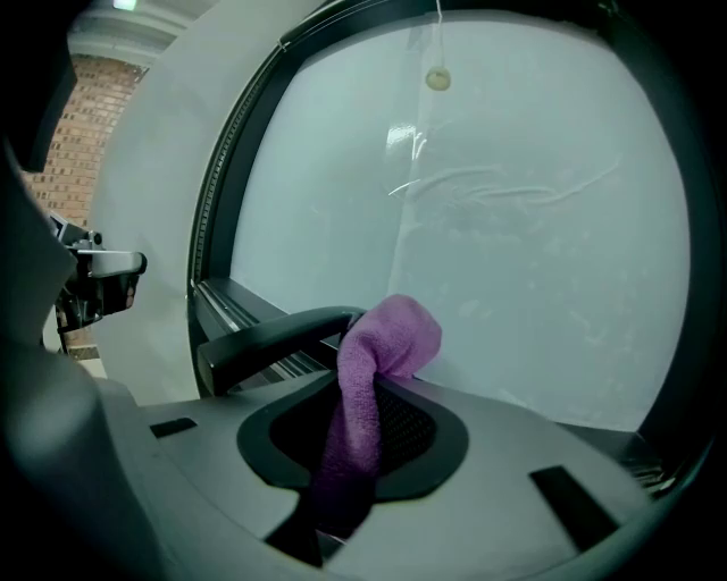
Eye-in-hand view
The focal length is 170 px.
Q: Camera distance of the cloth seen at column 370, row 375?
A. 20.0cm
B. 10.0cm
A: B
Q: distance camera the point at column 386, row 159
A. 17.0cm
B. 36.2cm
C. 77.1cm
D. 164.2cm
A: A
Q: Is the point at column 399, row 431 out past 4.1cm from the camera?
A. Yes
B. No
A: A
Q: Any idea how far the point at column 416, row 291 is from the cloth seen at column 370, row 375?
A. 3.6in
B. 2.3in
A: A
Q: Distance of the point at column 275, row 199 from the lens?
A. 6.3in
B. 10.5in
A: B
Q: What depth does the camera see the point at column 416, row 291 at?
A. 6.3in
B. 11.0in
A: A
